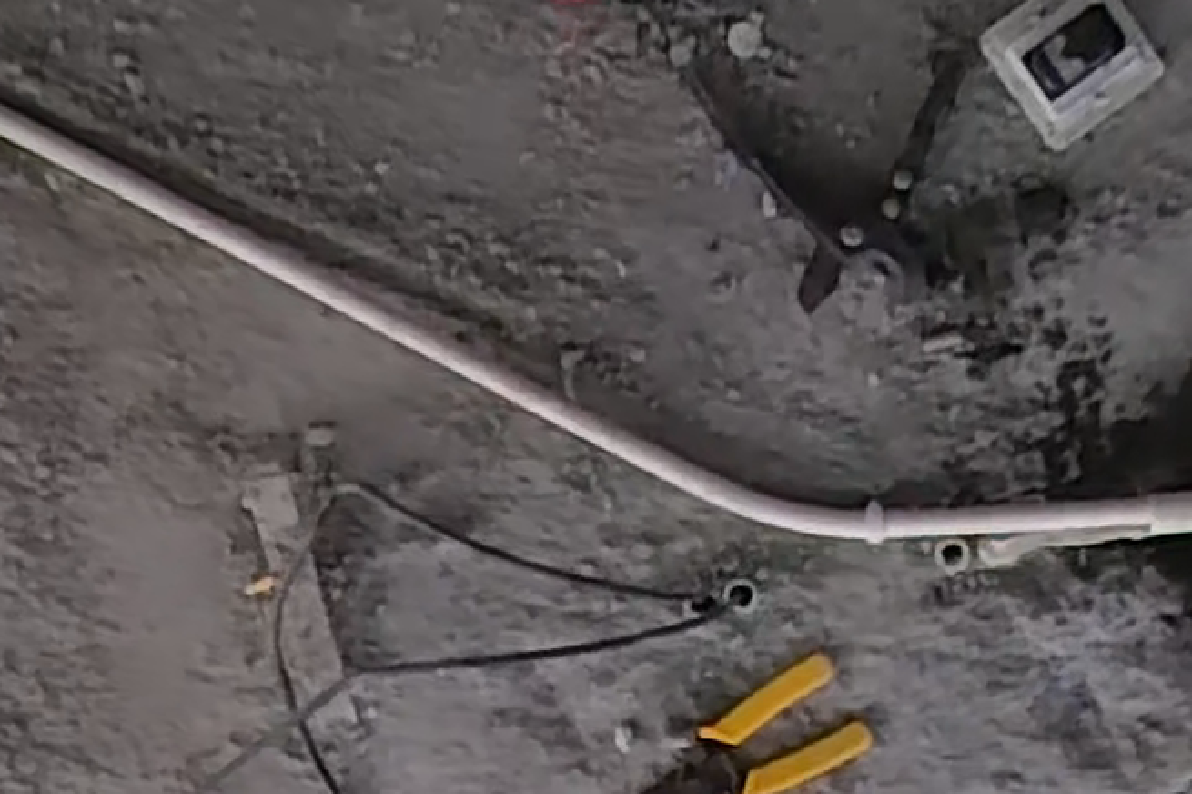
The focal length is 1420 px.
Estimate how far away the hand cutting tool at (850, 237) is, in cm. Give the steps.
Opposite edges: (679, 72), (966, 72)
Real size across the line of sight: about 16.9 cm
Size in pixels = 966 - 679 = 287 px
Depth = focal length * real size / size in pixels = 1420 * 16.9 / 287 = 83.6 cm
